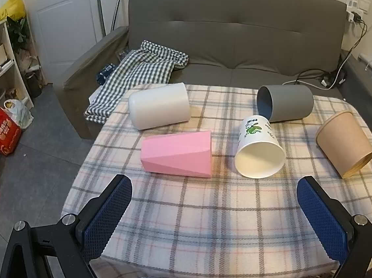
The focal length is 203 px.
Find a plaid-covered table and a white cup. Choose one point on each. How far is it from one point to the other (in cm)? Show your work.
Plaid-covered table: at (221, 216), depth ≈ 24.1 cm
White cup: at (159, 106), depth ≈ 32.6 cm
Gap in the image plane ≈ 17.9 cm
Depth gap = 32.6 − 24.1 = 8.5 cm
Total distance = √(gap in the image plane² + depth gap²) = √(17.9² + 8.5²) = 19.8 cm
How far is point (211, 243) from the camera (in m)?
0.211
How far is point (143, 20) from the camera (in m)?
0.927
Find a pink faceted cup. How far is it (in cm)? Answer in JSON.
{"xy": [178, 154], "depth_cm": 25.3}
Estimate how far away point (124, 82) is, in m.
0.778
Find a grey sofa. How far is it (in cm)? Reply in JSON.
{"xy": [237, 33], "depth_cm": 91.5}
